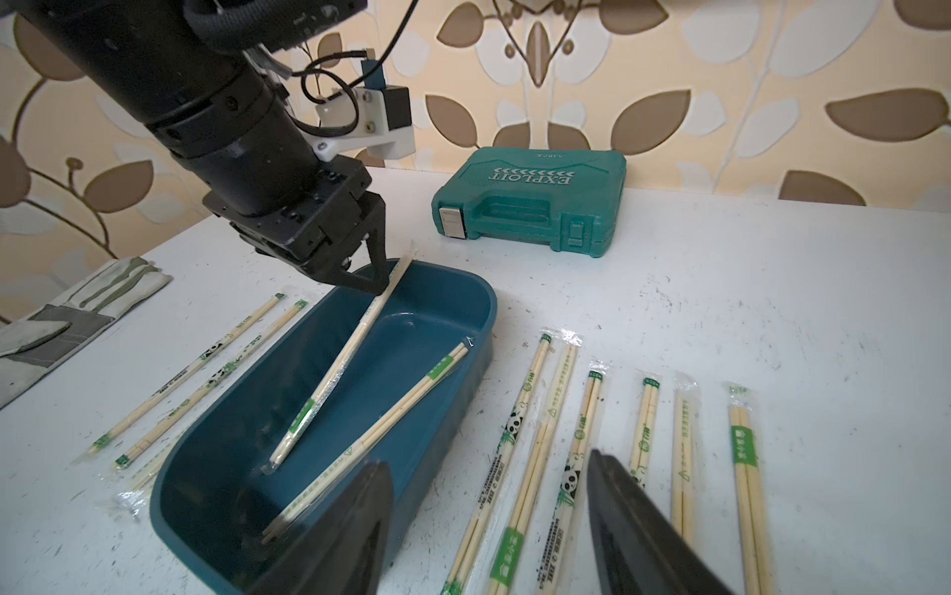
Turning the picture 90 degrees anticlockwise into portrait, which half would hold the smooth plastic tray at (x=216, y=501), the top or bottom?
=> Bottom
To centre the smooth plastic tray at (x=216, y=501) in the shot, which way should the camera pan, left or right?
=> Left
